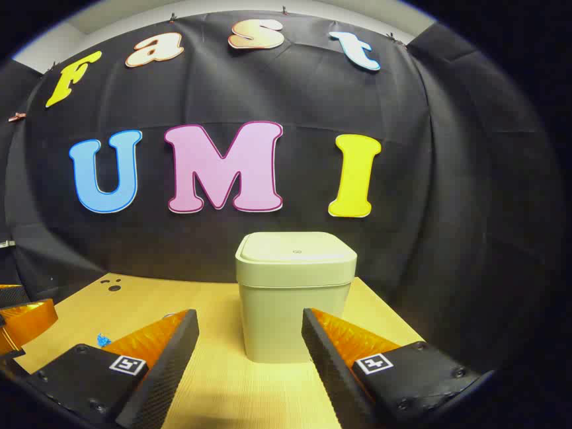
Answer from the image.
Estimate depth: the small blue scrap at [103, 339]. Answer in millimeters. ~293 millimeters
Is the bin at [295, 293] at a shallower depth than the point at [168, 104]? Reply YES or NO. YES
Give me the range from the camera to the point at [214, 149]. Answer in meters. ~0.55 meters
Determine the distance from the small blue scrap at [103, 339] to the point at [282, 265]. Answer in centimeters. ~53 centimeters
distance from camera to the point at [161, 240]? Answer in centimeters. ~63 centimeters
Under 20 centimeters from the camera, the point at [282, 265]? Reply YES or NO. NO
